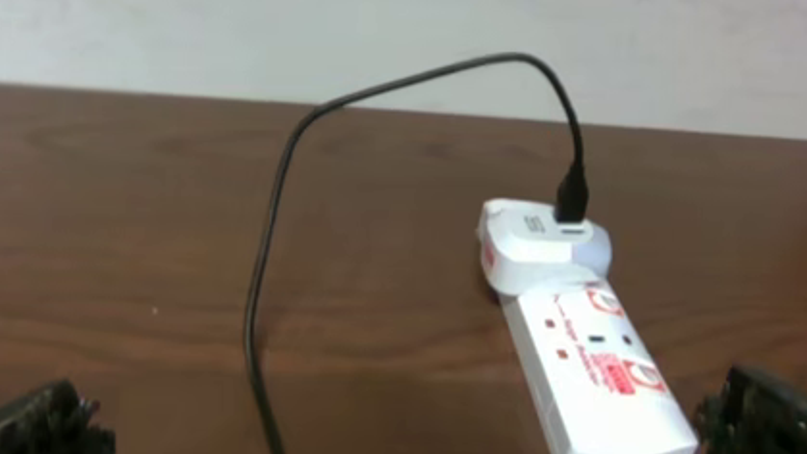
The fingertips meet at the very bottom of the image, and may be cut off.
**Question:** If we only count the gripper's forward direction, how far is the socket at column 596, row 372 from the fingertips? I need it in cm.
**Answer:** 17.2

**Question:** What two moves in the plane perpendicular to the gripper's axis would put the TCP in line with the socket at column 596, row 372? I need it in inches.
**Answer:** right: 4.0 / down: 5.1

